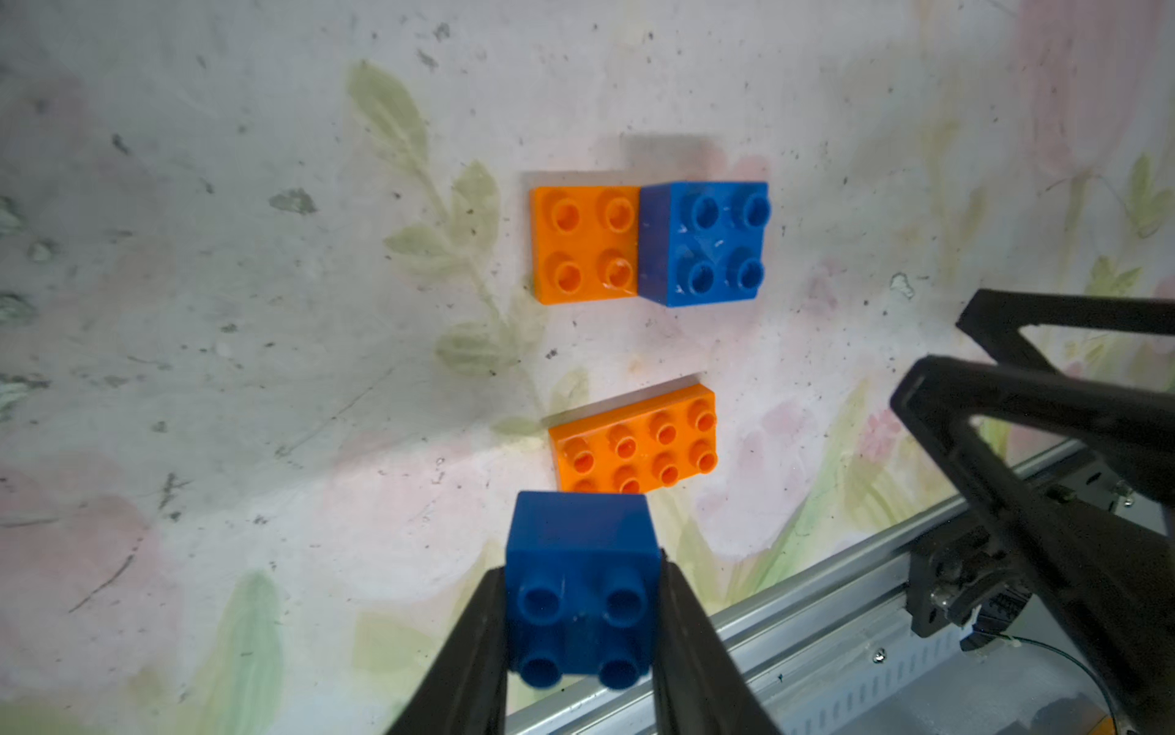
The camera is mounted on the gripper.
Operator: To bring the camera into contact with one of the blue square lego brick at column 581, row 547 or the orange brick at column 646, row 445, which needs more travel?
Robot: the orange brick
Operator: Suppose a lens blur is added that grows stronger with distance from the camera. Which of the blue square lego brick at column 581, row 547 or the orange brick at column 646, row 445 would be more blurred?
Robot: the orange brick
